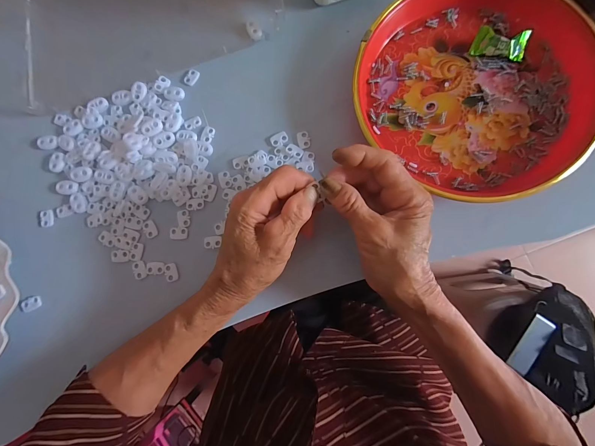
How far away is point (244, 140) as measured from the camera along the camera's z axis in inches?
11.67

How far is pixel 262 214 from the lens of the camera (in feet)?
0.696

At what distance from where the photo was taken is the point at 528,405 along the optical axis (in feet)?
0.710

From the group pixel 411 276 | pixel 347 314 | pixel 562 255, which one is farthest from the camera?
pixel 562 255

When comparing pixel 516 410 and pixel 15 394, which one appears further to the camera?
pixel 15 394

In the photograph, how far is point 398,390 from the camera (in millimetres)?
357

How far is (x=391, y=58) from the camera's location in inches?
11.38

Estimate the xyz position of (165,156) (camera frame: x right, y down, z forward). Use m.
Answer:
(-0.138, -0.069, 0.287)

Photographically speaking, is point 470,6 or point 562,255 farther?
point 562,255

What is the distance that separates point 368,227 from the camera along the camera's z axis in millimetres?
206

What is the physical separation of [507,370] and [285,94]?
32.5 cm

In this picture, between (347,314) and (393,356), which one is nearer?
(393,356)

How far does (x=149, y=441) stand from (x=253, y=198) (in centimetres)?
93.4

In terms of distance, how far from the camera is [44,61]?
0.313 m

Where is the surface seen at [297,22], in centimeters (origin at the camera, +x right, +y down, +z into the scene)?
(-0.1, -22.0, 30.3)

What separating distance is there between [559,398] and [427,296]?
60.4 cm

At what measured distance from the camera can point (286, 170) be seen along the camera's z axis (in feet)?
0.711

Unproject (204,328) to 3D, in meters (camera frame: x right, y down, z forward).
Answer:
(-0.078, 0.088, 0.231)

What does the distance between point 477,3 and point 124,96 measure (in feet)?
1.263

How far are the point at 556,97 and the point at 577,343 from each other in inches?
21.56

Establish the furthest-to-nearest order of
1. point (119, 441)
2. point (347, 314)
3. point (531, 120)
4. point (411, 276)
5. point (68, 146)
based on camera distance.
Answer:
point (347, 314), point (68, 146), point (531, 120), point (119, 441), point (411, 276)

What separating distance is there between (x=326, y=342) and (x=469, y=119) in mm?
310

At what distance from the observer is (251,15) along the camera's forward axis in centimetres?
30.5
